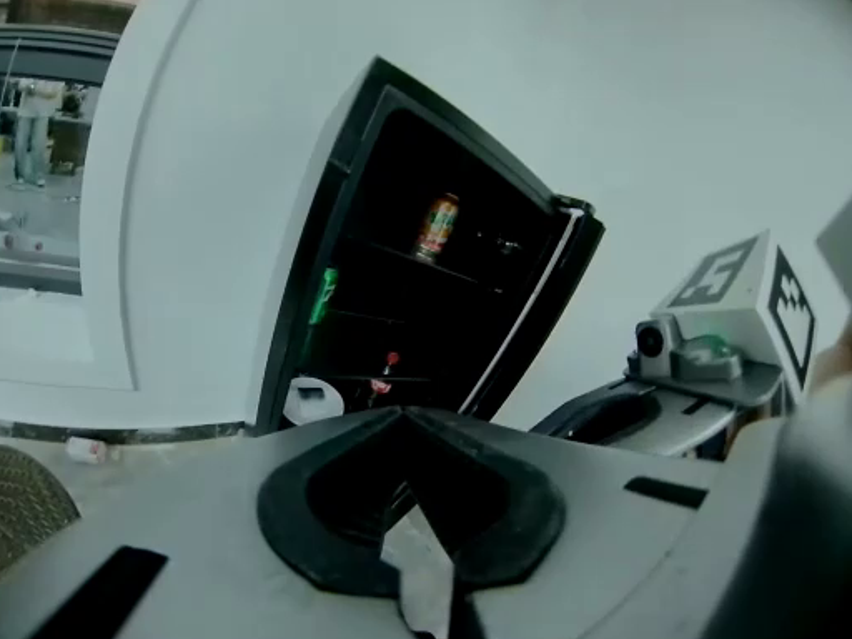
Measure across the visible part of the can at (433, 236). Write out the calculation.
Real size ≈ 13.3 cm
Opposite edges: (423, 261), (451, 193)
Size in pixels = √((451 − 423)² + (261 − 193)²) = 74 px
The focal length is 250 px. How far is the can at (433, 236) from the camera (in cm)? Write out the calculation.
Depth = focal length × real size ÷ size in pixels = 250 × 13.3 ÷ 74 = 44.9 cm
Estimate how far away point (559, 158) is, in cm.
64.4
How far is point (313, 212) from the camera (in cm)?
21.6
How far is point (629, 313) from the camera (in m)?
0.50
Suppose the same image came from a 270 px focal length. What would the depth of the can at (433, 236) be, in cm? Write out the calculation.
Depth = focal length × real size ÷ size in pixels = 270 × 13.3 ÷ 74 = 48.5 cm
